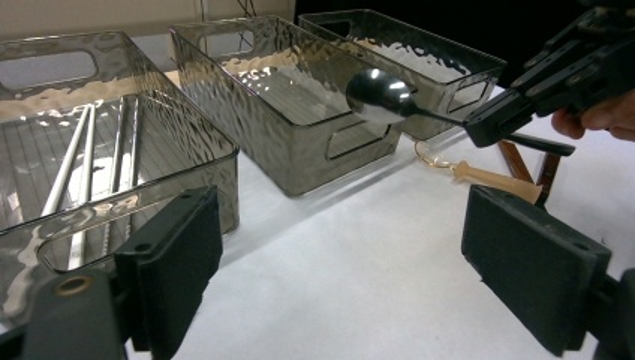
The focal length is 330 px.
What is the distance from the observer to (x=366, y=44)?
585 mm

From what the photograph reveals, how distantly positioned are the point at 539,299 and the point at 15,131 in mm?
436

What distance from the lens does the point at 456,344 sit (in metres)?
0.21

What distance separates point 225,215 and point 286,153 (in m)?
0.07

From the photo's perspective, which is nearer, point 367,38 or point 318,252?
point 318,252

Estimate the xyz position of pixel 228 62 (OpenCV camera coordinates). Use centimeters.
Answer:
(-12.6, -16.7, 45.8)

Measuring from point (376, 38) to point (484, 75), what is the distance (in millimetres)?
230

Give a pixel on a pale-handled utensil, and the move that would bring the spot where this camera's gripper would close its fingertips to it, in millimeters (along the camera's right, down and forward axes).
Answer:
(494, 179), offset (169, -9, 212)

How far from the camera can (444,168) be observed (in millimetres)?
354

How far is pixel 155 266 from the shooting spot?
0.208ft

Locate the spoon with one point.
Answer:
(379, 95)

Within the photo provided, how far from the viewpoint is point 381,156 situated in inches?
13.90

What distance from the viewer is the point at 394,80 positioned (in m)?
0.23

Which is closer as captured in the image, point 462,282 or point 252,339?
point 252,339

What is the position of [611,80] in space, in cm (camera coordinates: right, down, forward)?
(17.1, -5.8, 18.7)

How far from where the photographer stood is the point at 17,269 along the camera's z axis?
0.16 meters

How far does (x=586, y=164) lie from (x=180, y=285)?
19.38 inches

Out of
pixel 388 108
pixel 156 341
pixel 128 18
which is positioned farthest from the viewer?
pixel 128 18

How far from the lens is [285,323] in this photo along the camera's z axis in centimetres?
20.9
